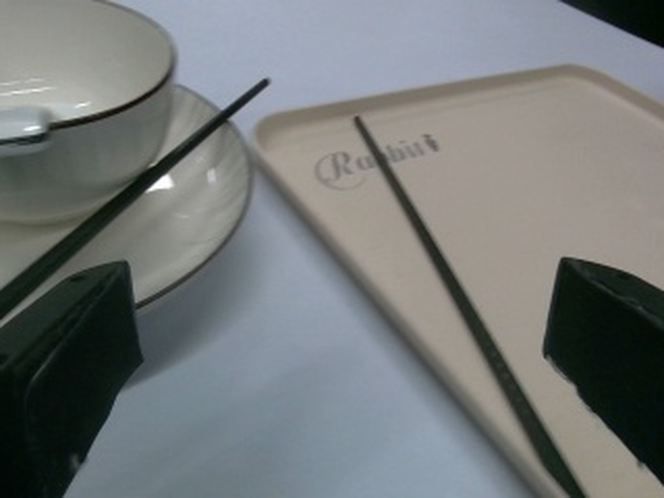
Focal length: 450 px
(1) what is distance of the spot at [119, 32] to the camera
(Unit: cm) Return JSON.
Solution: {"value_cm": 19.1}
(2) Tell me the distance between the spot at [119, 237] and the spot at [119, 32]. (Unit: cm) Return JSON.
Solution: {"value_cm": 9.1}
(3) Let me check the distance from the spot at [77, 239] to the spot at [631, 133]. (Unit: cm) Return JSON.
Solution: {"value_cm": 41.7}
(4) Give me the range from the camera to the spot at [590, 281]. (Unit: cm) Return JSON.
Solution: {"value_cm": 8.1}
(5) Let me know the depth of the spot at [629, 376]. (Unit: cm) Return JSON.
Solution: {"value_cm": 7.5}
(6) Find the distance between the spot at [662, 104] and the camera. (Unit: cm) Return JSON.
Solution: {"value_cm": 41.3}
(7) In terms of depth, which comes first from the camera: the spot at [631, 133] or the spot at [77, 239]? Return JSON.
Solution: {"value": "spot at [77, 239]"}
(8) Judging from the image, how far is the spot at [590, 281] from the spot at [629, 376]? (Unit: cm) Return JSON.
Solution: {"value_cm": 1.6}
